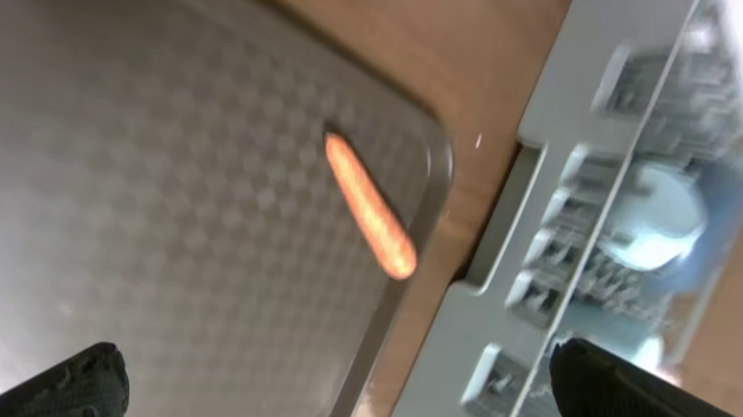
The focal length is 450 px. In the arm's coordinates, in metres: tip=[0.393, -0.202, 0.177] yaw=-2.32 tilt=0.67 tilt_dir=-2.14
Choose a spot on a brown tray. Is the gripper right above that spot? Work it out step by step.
Brown tray: pixel (117, 210)
Where the gripper would land: (115, 175)
Gap right in the image ≈ -0.002 m
Gap up in the image ≈ -0.018 m
Image right, in the arm's axes = (cos(yaw), sin(yaw)) = (cos(-2.32), sin(-2.32)) = (-0.681, -0.732)
Image up, in the arm's axes = (-sin(yaw), cos(yaw)) = (0.732, -0.681)
Move = gap right * image right + gap up * image up = -0.002 * (-0.681, -0.732) + (-0.018) * (0.732, -0.681) = (-0.012, 0.014) m
Goal = tip + move = (0.393, -0.202) + (-0.012, 0.014) = (0.381, -0.188) m
Length of the move = sqrt((-0.012)^2 + 0.014^2) = 0.018 m
Lined up (within 0.02 m)? 0.018 < 0.02, so yes
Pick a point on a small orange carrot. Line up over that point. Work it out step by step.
Small orange carrot: pixel (383, 231)
Where the gripper would land: (115, 175)
Gap right in the image ≈ 0.169 m
Gap up in the image ≈ -0.066 m
Image right, in the arm's axes = (cos(yaw), sin(yaw)) = (cos(-2.32), sin(-2.32)) = (-0.681, -0.732)
Image up, in the arm's axes = (-sin(yaw), cos(yaw)) = (0.732, -0.681)
Move = gap right * image right + gap up * image up = 0.169 * (-0.681, -0.732) + (-0.066) * (0.732, -0.681) = (-0.163, -0.079) m
Goal = tip + move = (0.393, -0.202) + (-0.163, -0.079) = (0.230, -0.281) m
Length of the move = sqrt((-0.163)^2 + (-0.079)^2) = 0.181 m
Lined up already (within 0.02 m)? 0.181 >= 0.02, so no
